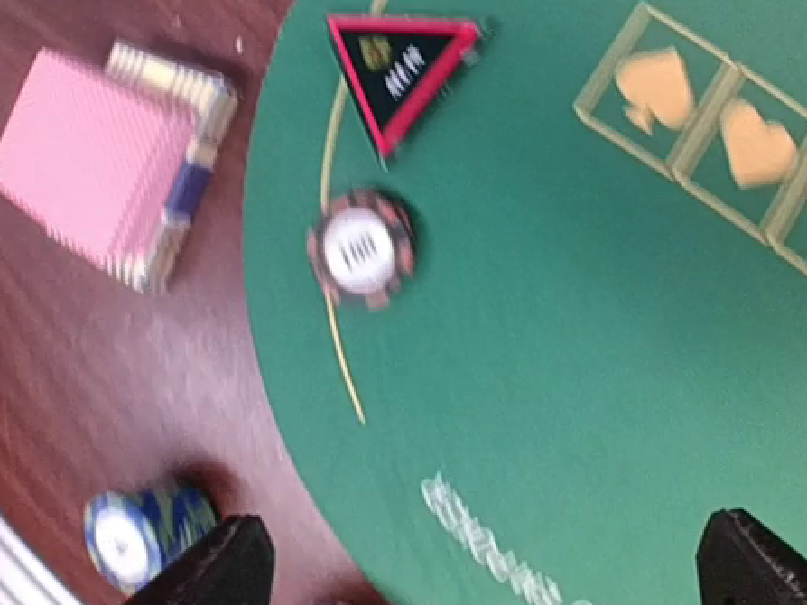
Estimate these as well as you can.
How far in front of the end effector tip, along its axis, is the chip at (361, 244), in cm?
13.8 cm.
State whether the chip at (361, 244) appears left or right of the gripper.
Left.
